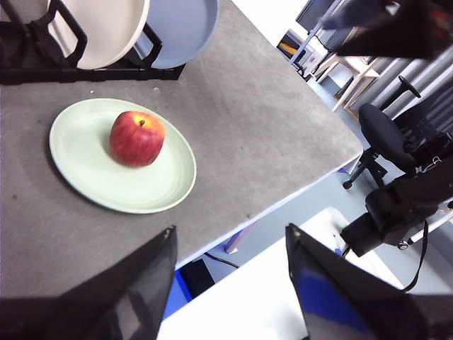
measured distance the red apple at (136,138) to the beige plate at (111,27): 20.9 cm
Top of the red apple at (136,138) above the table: 7.1 cm
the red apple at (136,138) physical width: 6.8 cm
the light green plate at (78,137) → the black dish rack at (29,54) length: 15.6 cm
